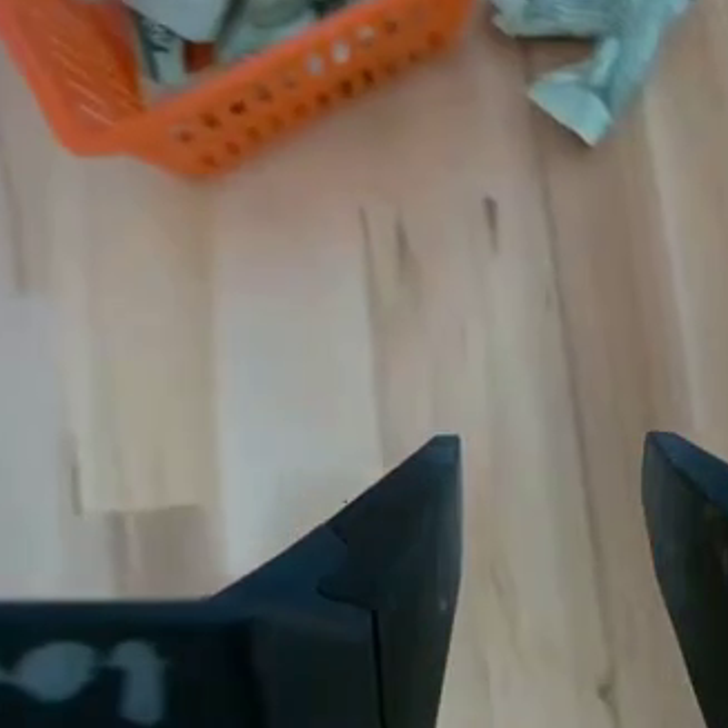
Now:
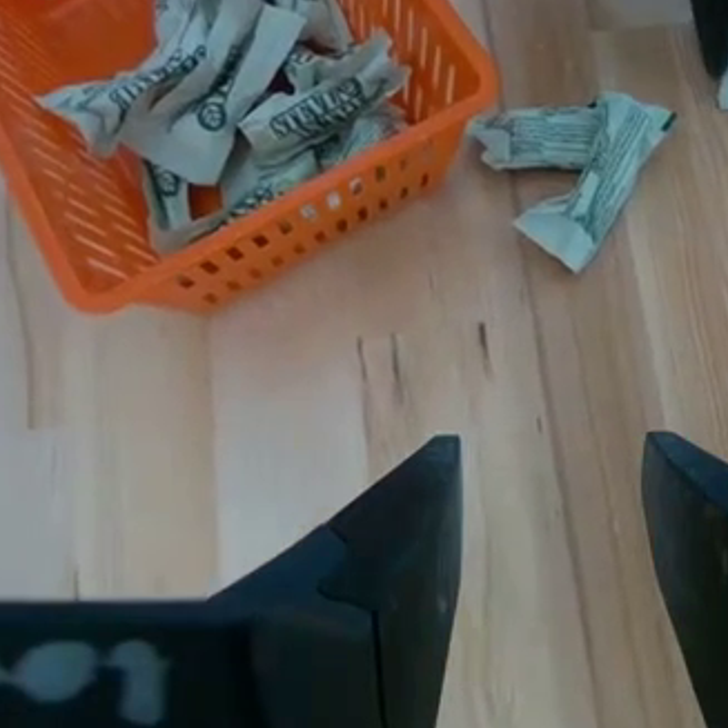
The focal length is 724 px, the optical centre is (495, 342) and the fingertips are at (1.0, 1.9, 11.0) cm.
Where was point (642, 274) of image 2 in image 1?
[658, 150]
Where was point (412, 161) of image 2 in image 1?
[425, 11]
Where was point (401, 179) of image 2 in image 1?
[410, 36]
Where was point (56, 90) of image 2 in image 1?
out of view
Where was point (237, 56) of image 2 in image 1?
out of view
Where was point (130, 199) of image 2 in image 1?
[119, 48]
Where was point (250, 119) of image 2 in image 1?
out of view
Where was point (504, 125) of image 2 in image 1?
out of view
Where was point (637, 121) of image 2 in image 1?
out of view
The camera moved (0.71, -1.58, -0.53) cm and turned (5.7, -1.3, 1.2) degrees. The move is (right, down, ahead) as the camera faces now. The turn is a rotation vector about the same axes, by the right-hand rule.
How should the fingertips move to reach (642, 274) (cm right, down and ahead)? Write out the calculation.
Same point in image 1: (658, 150)
Lens distortion: small
Without the rotation = (658, 150) rotated by (-5.7, 1.3, -1.2) degrees = (668, 221)
Shift in y = 221 − 274 = -53 px
Pixels from centre = 221 − 342 = -121 px
Depth = (focal length × move down − pixels from centre × move ahead) / shift = (724 × (-1.58) − (-121) × (-0.53)) / (-53) = (-1143.92 − 64.13) / (-53) = -1208.05 / (-53) = 22.8 cm
Right of the camera = (x − centre x) × depth / focal length = (642 − 495) × 22.8 / 724 = 4.6 cm
Down from the camera = (y − centre y) × depth / focal length = (274 − 342) × 22.8 / 724 = -2.1 cm
From the fingertips = (right, down, depth) − fingertips = (4.6, -2.1, 22.8) − (1.0, 1.9, 11.0) = (3.6, -4.0, 11.8) cm
Between the fingers? no
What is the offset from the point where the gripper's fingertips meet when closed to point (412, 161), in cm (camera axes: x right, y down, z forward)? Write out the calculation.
Same point in image 1: (425, 11)
Lens distortion: small
Without the rotation = (425, 11) rotated by (-5.7, 1.3, -1.2) degrees = (438, 96)
Shift in y = 96 − 161 = -65 px
Pixels from centre = 96 − 342 = -246 px
Depth = (focal length × move down − pixels from centre × move ahead) / shift = (724 × (-1.58) − (-246) × (-0.53)) / (-65) = (-1143.92 − 130.38) / (-65) = -1274.3 / (-65) = 19.6 cm
Right of the camera = (x − centre x) × depth / focal length = (412 − 495) × 19.6 / 724 = -2.2 cm
Down from the camera = (y − centre y) × depth / focal length = (161 − 342) × 19.6 / 724 = -4.9 cm
From the fingertips = (right, down, depth) − fingertips = (-2.2, -4.9, 19.6) − (1.0, 1.9, 11.0) = (-3.2, -6.8, 8.6) cm
Between the fingers? no
